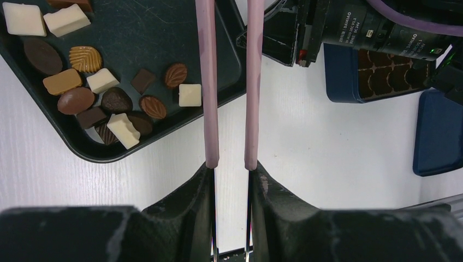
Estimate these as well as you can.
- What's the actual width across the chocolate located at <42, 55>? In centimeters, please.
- Approximately 2.6 cm.
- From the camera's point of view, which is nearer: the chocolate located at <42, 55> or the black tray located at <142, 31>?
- The chocolate.
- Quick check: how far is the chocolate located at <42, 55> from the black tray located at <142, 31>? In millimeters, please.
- Approximately 101 mm.
